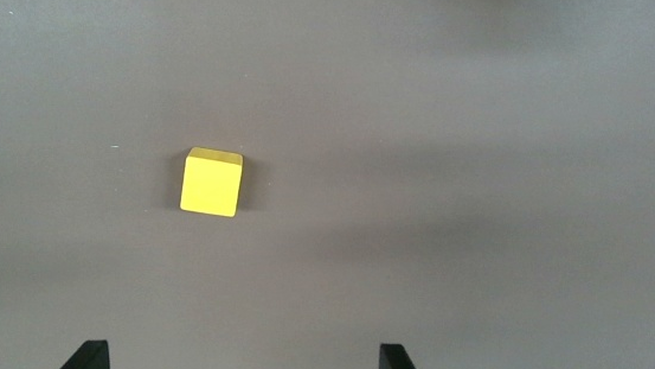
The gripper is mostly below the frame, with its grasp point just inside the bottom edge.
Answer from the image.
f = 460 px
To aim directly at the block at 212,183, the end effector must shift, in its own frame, up.
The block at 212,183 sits 25.2 cm from the gripper's fingertips.
